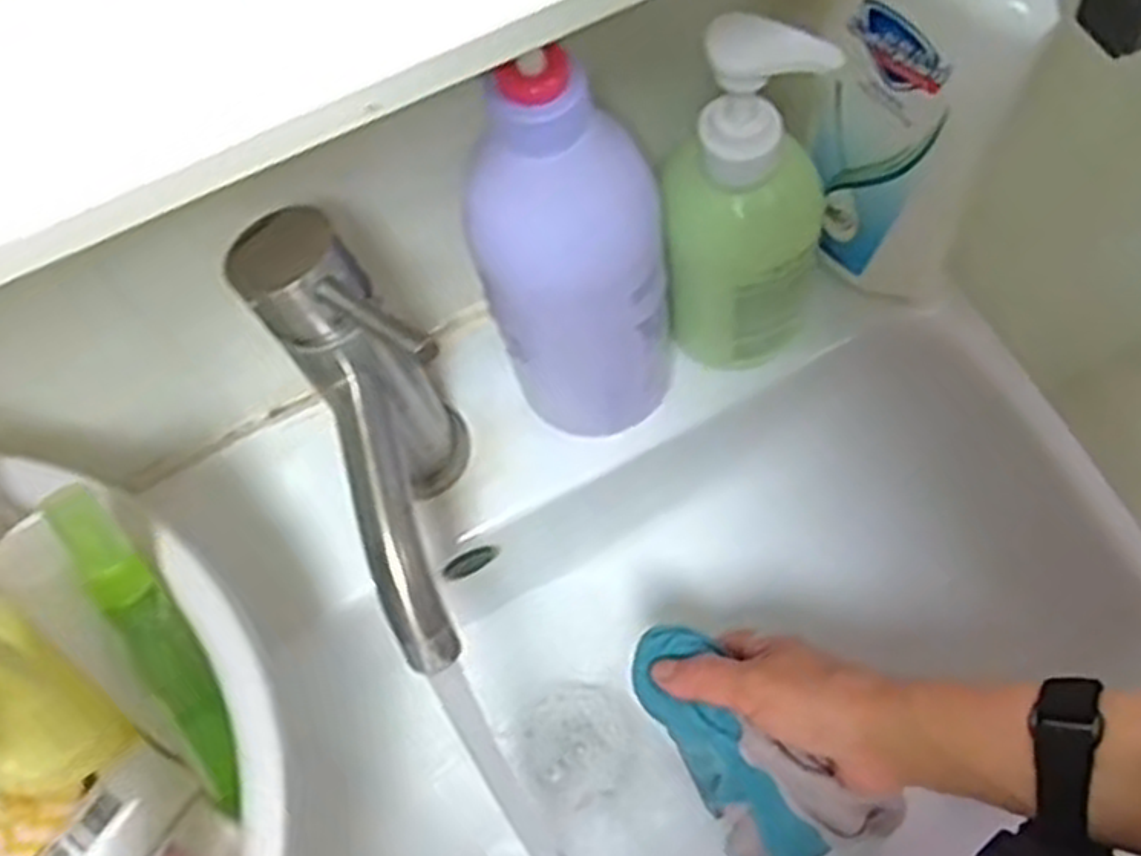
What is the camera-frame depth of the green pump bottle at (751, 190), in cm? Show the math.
Opposite edges: (765, 17), (719, 367)
True size across the view ~ 16.1 cm
Size in the image = sqrt((765 - 719)**2 + (367 - 17)**2) = 353 px
Focal length ~ 1060 px
Depth = focal length * true size / size in the image = 1060 * 16.1 / 353 = 48.3 cm
